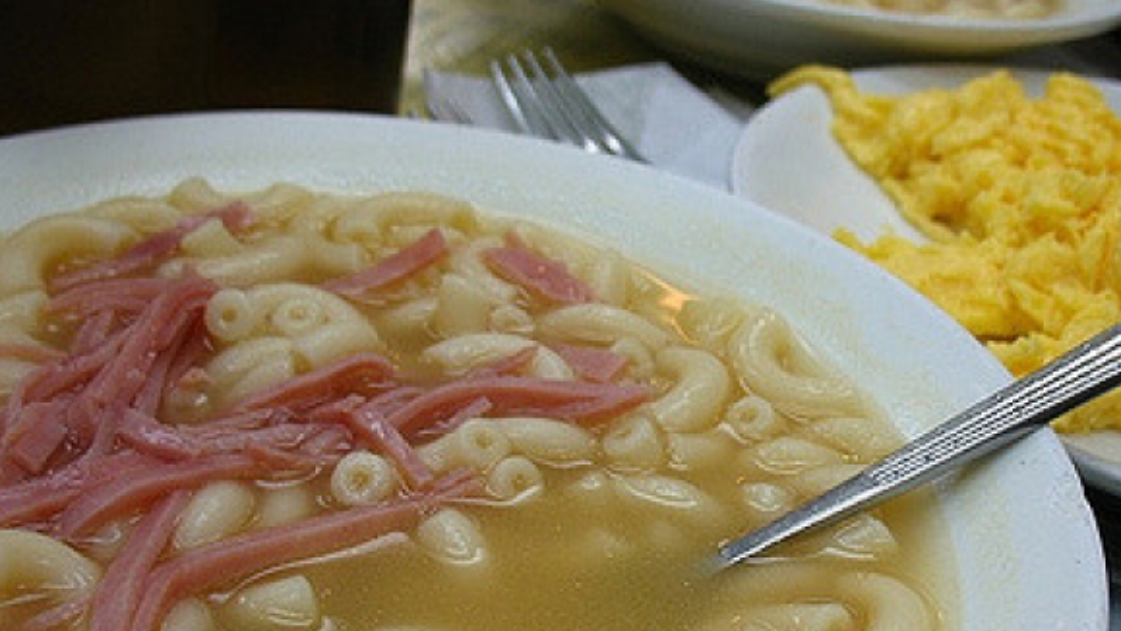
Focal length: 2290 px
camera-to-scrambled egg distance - 51.2 cm
